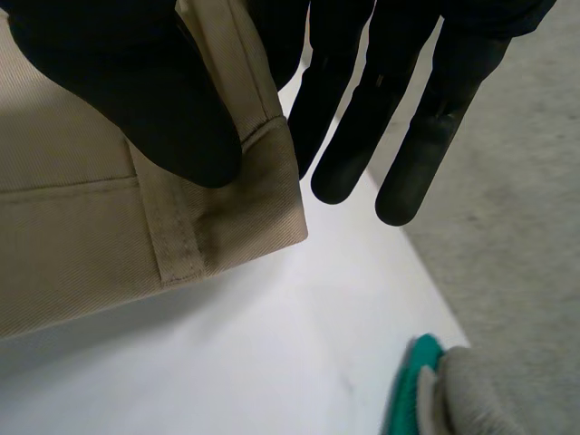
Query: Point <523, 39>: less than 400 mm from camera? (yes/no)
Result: no
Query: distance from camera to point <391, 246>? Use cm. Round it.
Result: 54 cm
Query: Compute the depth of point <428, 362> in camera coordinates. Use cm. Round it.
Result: 35 cm
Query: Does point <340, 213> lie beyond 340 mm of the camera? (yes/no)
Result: yes
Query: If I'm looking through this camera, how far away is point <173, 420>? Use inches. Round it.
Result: 7 in
